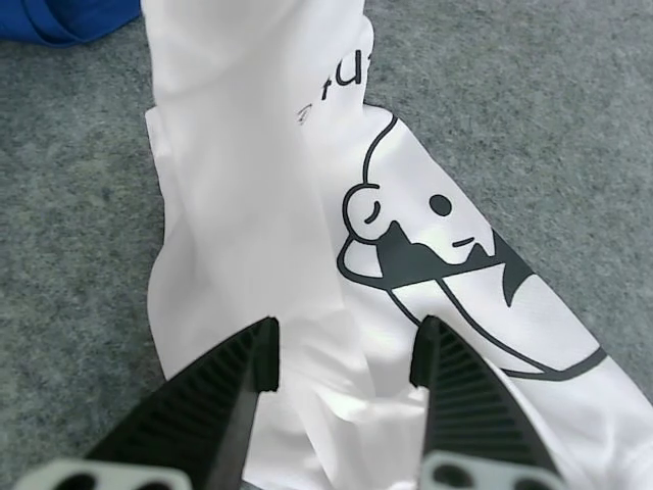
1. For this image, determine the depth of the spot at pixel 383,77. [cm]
Roughly 22.2 cm.
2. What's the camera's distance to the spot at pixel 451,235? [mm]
Roughly 193 mm.
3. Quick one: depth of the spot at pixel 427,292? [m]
Roughly 0.185 m.
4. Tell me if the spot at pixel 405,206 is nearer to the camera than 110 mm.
No.
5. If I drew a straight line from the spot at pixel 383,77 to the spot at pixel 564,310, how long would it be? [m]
Roughly 0.133 m.
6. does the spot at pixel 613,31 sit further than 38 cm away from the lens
No.
